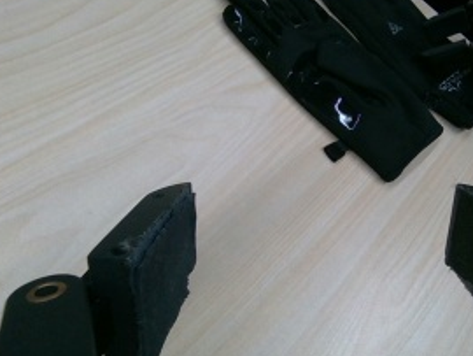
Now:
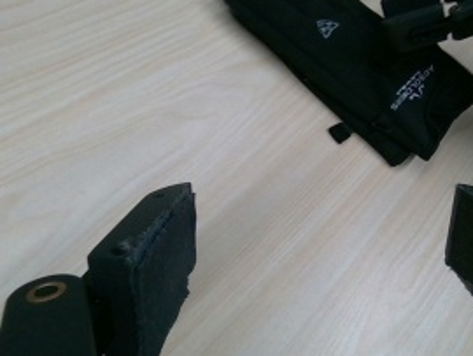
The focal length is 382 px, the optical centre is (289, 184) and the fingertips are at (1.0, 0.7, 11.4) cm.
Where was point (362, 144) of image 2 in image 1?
[357, 162]
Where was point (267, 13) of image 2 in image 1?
[265, 37]
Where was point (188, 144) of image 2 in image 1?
[189, 165]
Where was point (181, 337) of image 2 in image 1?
[182, 350]
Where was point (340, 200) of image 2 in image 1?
[335, 217]
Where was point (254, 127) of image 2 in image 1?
[252, 147]
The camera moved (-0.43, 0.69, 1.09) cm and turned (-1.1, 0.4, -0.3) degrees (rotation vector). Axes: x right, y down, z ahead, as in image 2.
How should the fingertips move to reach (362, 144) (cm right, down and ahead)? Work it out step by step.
In image 1: (357, 162)
Lens distortion: small
With the camera's turn undone = (357, 162) rotated by (1.1, -0.4, 0.3) degrees = (354, 155)
Shift in y = 155 − 144 = 11 px
Pixels from centre = 155 − 184 = -29 px
Depth = (focal length × move down − pixels from centre × move ahead) / shift = (382 × 0.69 − (-29) × 1.09) / 11 = (263.58 − (-31.61)) / 11 = 295.19 / 11 = 26.8 cm
Right of the camera = (x − centre x) × depth / focal length = (362 − 289) × 26.8 / 382 = 5.1 cm
Down from the camera = (y − centre y) × depth / focal length = (144 − 184) × 26.8 / 382 = -2.8 cm
Offset = (right, down, depth) − fingertips = (5.1, -2.8, 26.8) − (1.0, 0.7, 11.4) = (4.1, -3.5, 15.4) cm
Would the fingertips close on that exact spot? no
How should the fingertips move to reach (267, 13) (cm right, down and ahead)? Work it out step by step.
In image 1: (265, 37)
Lens distortion: small, but the point shifts too little to triangulate reliably
Depth by eye ≈ 28.5 cm
Right of the camera ≈ -1.7 cm
Down from the camera ≈ -12.9 cm
Offset = (right, down, depth) − fingertips = (-1.7, -12.9, 28.5) − (1.0, 0.7, 11.4) = (-2.7, -13.6, 17.1) cm
Would the fingertips close on that exact spot? no
